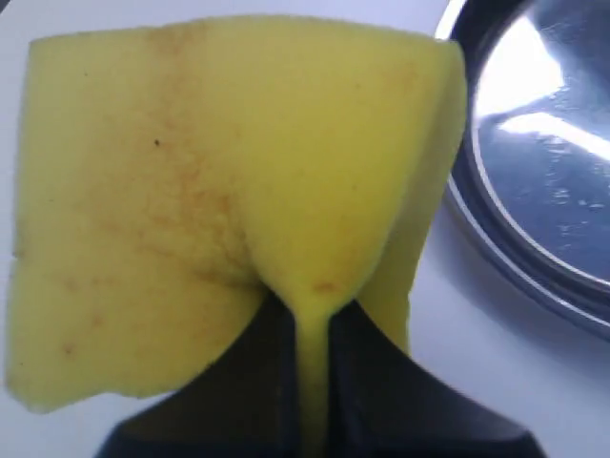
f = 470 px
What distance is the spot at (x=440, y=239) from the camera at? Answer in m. 0.254 metres
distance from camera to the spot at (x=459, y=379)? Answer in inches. 9.4 inches
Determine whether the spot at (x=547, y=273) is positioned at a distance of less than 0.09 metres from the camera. no
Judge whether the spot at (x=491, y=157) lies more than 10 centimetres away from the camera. yes
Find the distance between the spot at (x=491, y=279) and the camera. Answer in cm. 24.4 centimetres
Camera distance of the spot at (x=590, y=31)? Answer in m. 0.247 metres
